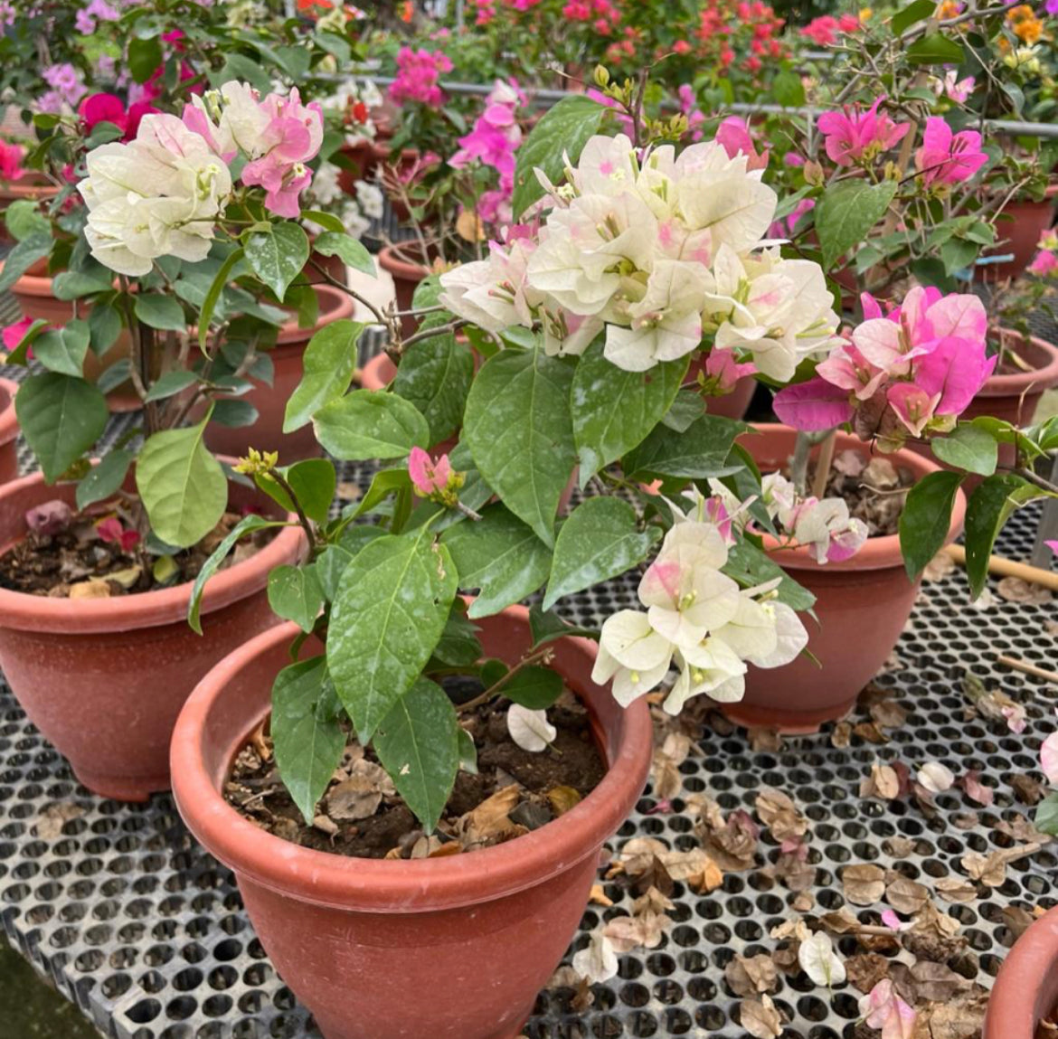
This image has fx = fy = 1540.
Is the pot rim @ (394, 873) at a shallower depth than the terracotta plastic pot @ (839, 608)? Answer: yes
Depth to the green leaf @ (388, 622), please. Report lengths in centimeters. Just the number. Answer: 65.2
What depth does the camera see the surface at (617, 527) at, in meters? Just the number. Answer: 0.643
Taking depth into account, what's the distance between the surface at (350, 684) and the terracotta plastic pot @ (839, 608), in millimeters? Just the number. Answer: 453
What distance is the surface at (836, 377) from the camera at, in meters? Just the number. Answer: 0.654
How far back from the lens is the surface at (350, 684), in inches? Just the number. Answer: 25.6
